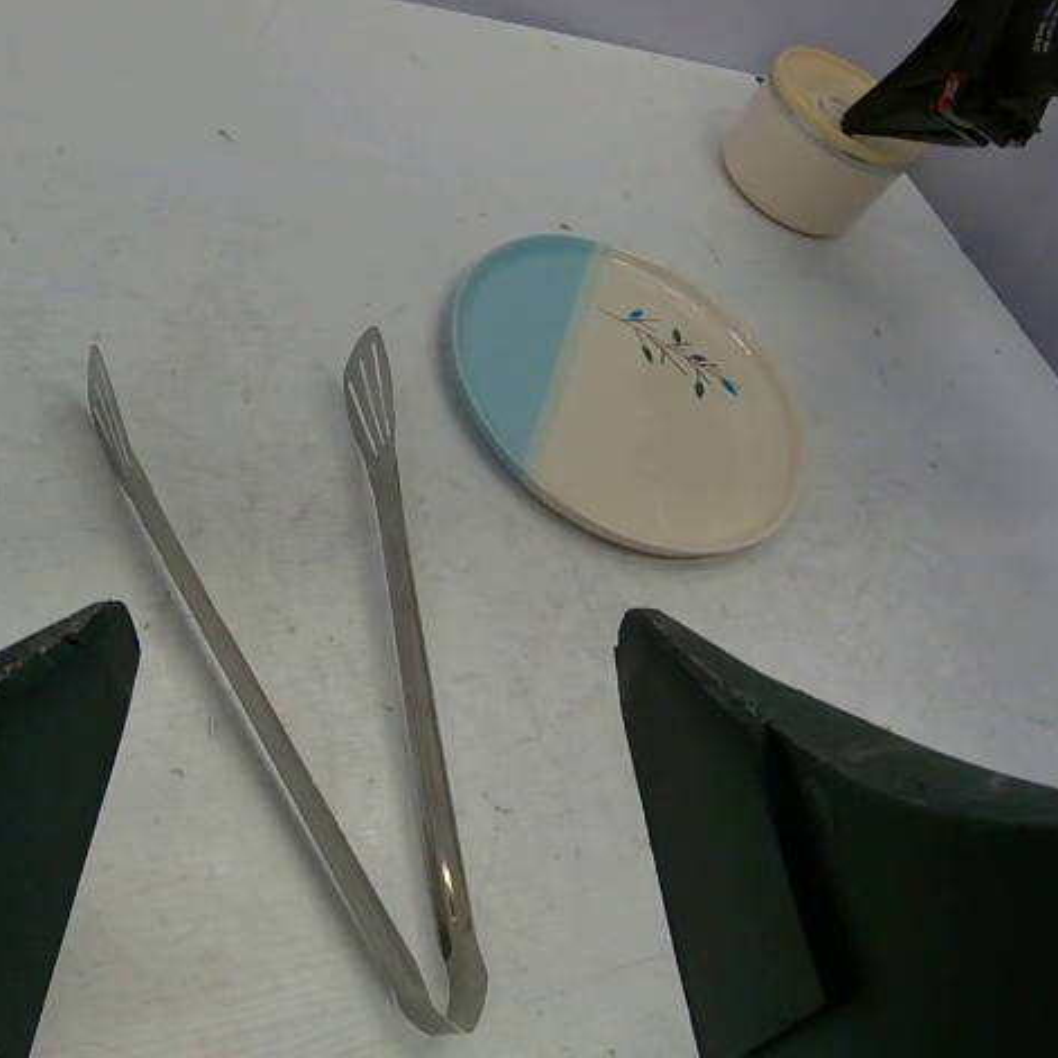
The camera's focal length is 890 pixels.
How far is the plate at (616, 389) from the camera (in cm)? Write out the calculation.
True span ≈ 20.6 cm
Edge pixels: (466, 280), (784, 518)
Span in pixels = sqrt((784 - 466)^2 + (518 - 280)^2) = 397 px
Distance = focal length * true span / span in pixels = 890 * 20.6 / 397 = 46.2 cm
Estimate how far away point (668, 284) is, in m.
0.52
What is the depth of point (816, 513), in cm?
47.6
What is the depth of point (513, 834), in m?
0.33
